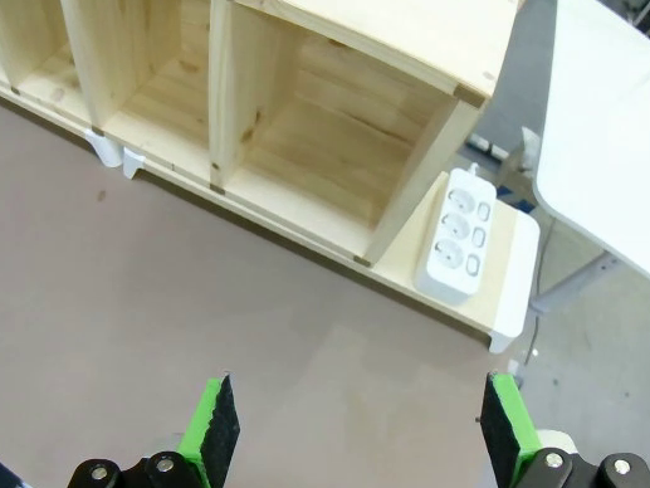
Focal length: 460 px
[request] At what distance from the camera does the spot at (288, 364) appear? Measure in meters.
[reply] 0.511 meters
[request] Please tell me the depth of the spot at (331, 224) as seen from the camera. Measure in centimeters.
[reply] 53.0 centimeters
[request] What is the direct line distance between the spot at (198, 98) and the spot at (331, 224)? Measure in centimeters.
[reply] 25.3 centimeters
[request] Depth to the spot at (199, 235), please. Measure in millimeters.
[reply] 561 millimeters
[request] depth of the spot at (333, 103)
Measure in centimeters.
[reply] 58.6 centimeters
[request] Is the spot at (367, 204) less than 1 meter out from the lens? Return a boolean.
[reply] True
